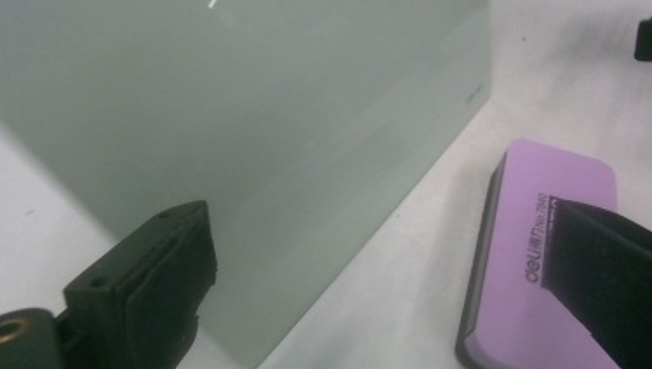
If I drew a straight line from pixel (155, 178) to pixel (353, 129), how long would it be? In cm, please. 8.2 centimeters
Who is nearer to the camera, pixel (425, 187) or pixel (353, 129)? pixel (353, 129)
Given pixel (155, 178) and pixel (174, 286), return the one closer to the camera. pixel (174, 286)
please estimate depth for pixel (501, 209)
In cm, please. 16.1 centimeters
Please determine how far apart pixel (174, 286) and pixel (611, 37) are. In cm, please. 35.2 centimeters
Does pixel (611, 37) fall at a range of less than 20 centimeters from the camera? nope
